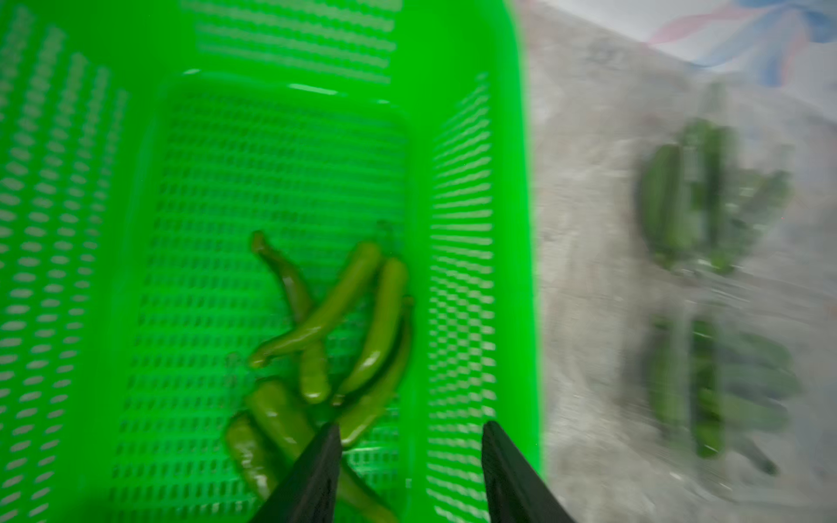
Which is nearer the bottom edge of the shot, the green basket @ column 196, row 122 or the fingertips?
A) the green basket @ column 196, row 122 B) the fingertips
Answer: B
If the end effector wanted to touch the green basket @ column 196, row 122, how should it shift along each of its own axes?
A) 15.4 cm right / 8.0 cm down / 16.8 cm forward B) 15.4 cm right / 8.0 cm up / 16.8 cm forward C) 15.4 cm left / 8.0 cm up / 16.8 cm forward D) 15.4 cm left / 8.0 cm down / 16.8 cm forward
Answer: C
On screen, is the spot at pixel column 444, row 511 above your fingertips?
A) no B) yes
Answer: A
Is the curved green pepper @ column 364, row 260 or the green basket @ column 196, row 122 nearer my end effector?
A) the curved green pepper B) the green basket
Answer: A
